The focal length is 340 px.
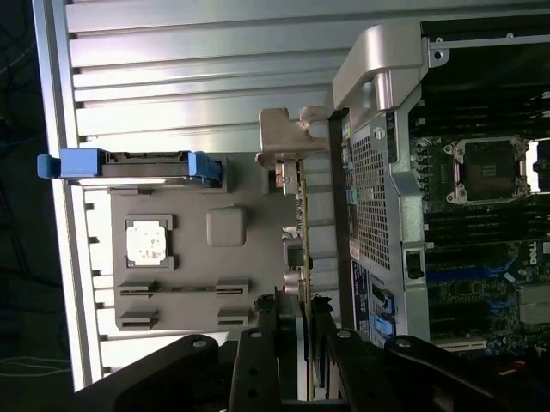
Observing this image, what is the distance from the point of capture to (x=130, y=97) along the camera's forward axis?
0.396 meters

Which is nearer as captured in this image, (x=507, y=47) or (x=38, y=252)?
(x=507, y=47)

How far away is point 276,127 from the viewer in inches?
5.44

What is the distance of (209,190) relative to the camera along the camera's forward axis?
37.1cm

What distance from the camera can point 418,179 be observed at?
0.382 m

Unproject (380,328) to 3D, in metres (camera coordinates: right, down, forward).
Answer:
(0.087, 0.097, 0.277)

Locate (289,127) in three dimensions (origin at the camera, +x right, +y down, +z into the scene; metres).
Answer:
(0.006, -0.034, 0.138)

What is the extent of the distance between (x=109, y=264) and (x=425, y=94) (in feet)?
1.366

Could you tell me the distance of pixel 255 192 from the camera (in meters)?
0.396

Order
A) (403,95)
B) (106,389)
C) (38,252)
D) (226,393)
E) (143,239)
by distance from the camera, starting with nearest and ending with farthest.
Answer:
(106,389), (226,393), (403,95), (143,239), (38,252)

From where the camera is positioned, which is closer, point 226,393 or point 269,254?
point 226,393

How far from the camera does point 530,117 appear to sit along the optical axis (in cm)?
37.9

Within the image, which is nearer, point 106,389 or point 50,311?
point 106,389

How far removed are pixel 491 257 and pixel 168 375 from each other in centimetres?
41.1

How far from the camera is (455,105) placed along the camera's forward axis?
0.377 meters

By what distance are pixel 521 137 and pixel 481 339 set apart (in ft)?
0.772

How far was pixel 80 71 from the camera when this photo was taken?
396mm

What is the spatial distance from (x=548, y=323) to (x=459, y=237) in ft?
0.489

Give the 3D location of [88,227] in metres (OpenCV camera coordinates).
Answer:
(-0.221, 0.020, 0.401)

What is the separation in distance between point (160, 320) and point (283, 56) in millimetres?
344

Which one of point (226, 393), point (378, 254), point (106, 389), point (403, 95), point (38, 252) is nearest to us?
point (106, 389)

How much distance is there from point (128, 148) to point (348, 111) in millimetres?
256

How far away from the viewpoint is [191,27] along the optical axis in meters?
0.392
